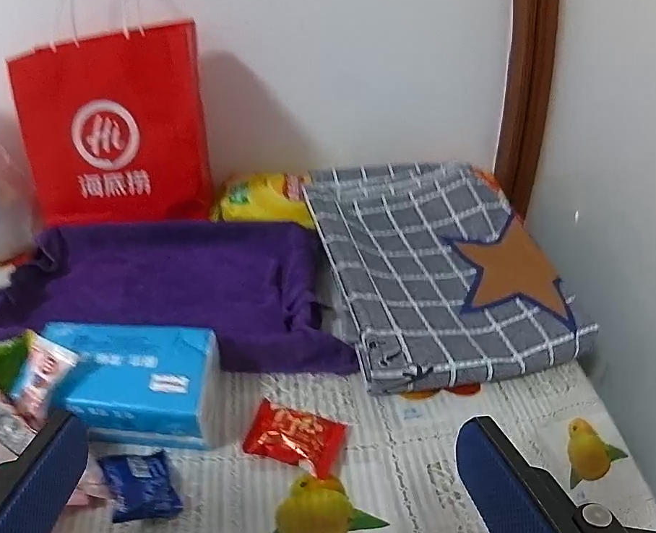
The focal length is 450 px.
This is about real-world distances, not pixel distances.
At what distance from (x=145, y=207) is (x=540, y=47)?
1.969 feet

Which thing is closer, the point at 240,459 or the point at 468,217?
the point at 240,459

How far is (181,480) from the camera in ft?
0.943

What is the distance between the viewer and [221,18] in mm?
516

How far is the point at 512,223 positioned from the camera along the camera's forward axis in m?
0.530

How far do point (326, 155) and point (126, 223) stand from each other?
1.000ft

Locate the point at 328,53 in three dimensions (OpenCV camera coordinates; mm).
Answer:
(7, -295, 568)

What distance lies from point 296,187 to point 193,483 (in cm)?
40.9

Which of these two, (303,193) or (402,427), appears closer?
(402,427)

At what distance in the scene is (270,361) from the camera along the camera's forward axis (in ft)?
1.238

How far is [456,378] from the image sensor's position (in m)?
0.364

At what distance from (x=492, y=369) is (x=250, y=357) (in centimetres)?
21.5

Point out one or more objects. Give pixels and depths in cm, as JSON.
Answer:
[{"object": "dark blue packet", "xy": [143, 482], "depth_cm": 26.2}, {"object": "star", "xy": [513, 269], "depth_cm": 47.7}, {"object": "red paper bag", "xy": [114, 131], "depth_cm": 45.7}, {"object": "yellow packet", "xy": [262, 196], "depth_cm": 56.8}, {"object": "red packet", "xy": [295, 435], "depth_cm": 30.9}, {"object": "blue tissue box", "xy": [139, 384], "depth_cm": 28.8}]

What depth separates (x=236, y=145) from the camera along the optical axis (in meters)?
0.618

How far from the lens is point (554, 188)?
1.991ft

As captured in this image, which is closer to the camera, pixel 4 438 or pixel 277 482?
pixel 4 438

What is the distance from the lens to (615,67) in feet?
1.419

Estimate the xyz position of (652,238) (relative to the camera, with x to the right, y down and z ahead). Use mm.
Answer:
(382, -38, 420)
